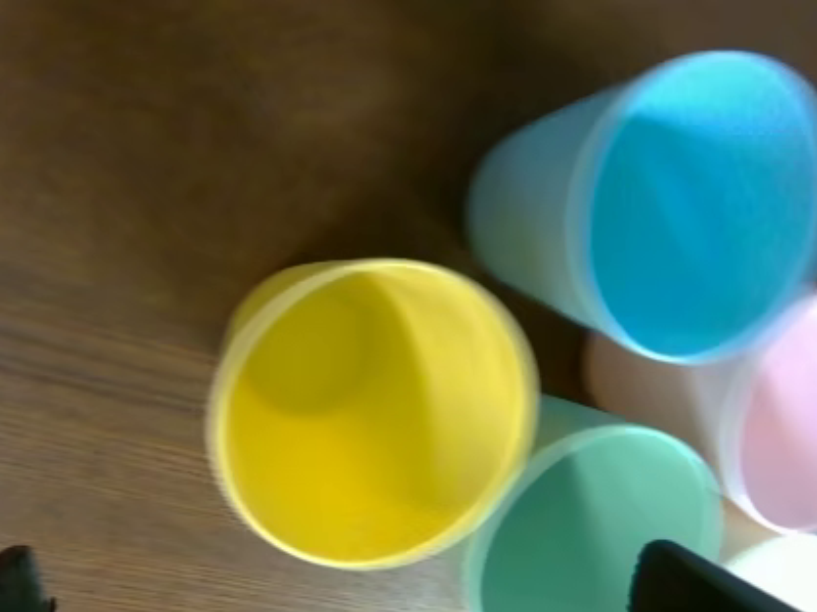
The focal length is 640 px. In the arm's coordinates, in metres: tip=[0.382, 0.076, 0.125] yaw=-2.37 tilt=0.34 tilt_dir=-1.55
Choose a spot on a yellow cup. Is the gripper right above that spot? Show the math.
Yellow cup: pixel (376, 392)
Where the gripper would land: (254, 372)
Offset right in the picture ~ 0.040 m
Offset up in the picture ~ -0.006 m
Picture right, in the arm's axes = (cos(yaw), sin(yaw)) = (cos(-2.37), sin(-2.37)) = (-0.717, -0.697)
Picture up, in the arm's axes = (-sin(yaw), cos(yaw)) = (0.697, -0.717)
Move = offset right * picture right + offset up * picture up = 0.040 * (-0.717, -0.697) + (-0.006) * (0.697, -0.717) = (-0.033, -0.024) m
Goal = tip + move = (0.382, 0.076) + (-0.033, -0.024) = (0.349, 0.052) m
Distance to move = sqrt((-0.033)**2 + (-0.024)**2) = 0.041 m
Lined up (within 0.02 m)? 0.041 >= 0.02, so no
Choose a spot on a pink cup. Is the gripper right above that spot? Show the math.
Pink cup: pixel (806, 417)
Where the gripper would land: (254, 372)
Offset right in the picture ~ 0.173 m
Offset up in the picture ~ -0.008 m
Picture right, in the arm's axes = (cos(yaw), sin(yaw)) = (cos(-2.37), sin(-2.37)) = (-0.717, -0.697)
Picture up, in the arm's axes = (-sin(yaw), cos(yaw)) = (0.697, -0.717)
Move = offset right * picture right + offset up * picture up = 0.173 * (-0.717, -0.697) + (-0.008) * (0.697, -0.717) = (-0.130, -0.115) m
Goal = tip + move = (0.382, 0.076) + (-0.130, -0.115) = (0.252, -0.039) m
Distance to move = sqrt((-0.130)**2 + (-0.115)**2) = 0.174 m
Lined up (within 0.02 m)? 0.174 >= 0.02, so no
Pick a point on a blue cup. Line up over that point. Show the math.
Blue cup: pixel (653, 206)
Where the gripper would land: (254, 372)
Offset right in the picture ~ 0.121 m
Offset up in the picture ~ 0.058 m
Picture right, in the arm's axes = (cos(yaw), sin(yaw)) = (cos(-2.37), sin(-2.37)) = (-0.717, -0.697)
Picture up, in the arm's axes = (-sin(yaw), cos(yaw)) = (0.697, -0.717)
Move = offset right * picture right + offset up * picture up = 0.121 * (-0.717, -0.697) + 0.058 * (0.697, -0.717) = (-0.046, -0.126) m
Goal = tip + move = (0.382, 0.076) + (-0.046, -0.126) = (0.336, -0.050) m
Distance to move = sqrt((-0.046)**2 + (-0.126)**2) = 0.134 m
Already lined up (within 0.02 m)? 0.134 >= 0.02, so no
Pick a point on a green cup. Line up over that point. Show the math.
Green cup: pixel (614, 489)
Where the gripper would land: (254, 372)
Offset right in the picture ~ 0.109 m
Offset up in the picture ~ -0.031 m
Picture right, in the arm's axes = (cos(yaw), sin(yaw)) = (cos(-2.37), sin(-2.37)) = (-0.717, -0.697)
Picture up, in the arm's axes = (-sin(yaw), cos(yaw)) = (0.697, -0.717)
Move = offset right * picture right + offset up * picture up = 0.109 * (-0.717, -0.697) + (-0.031) * (0.697, -0.717) = (-0.100, -0.054) m
Goal = tip + move = (0.382, 0.076) + (-0.100, -0.054) = (0.282, 0.022) m
Distance to move = sqrt((-0.100)**2 + (-0.054)**2) = 0.114 m
Already lined up (within 0.02 m)? 0.114 >= 0.02, so no
